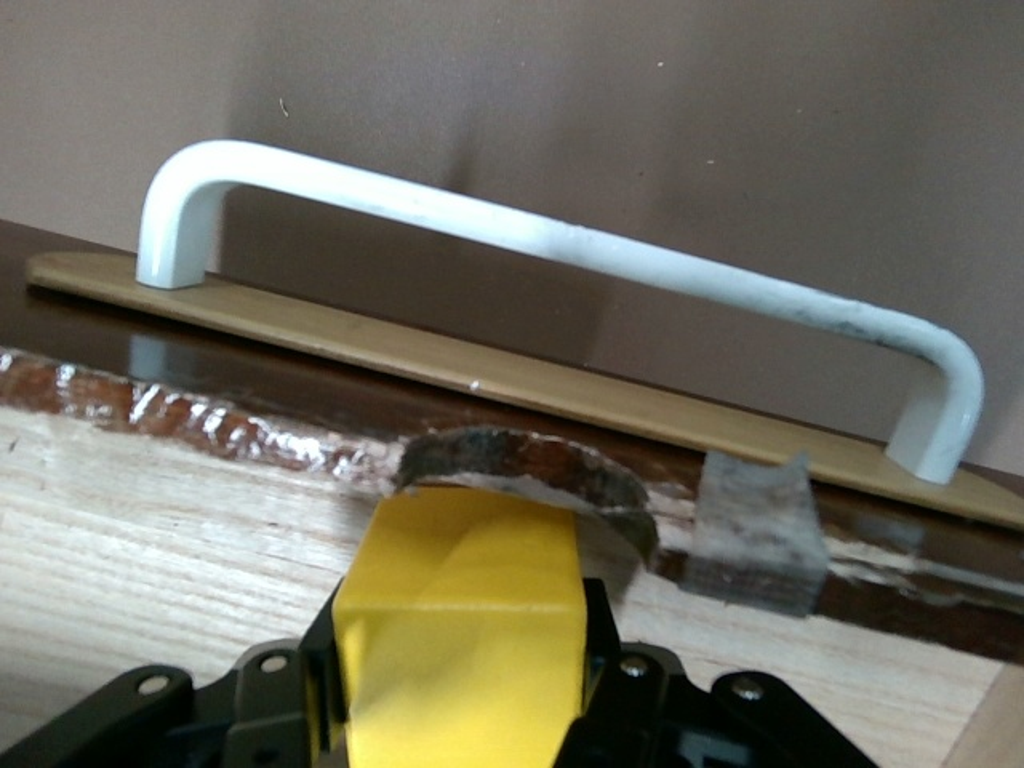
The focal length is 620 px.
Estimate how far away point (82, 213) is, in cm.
26.6
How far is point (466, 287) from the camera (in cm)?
27.0
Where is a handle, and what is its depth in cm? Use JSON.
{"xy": [933, 432], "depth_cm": 12.3}
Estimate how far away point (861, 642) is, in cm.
17.7
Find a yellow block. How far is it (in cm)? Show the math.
Position in the image: (460, 607)
Opposite edges: (336, 627), (584, 627)
Size in the image = 584 - 336 = 248 px
Actual size ≈ 4.8 cm
Distance from the camera = focal length * actual size / size in the image = 620 * 4.8 / 248 = 12.0 cm
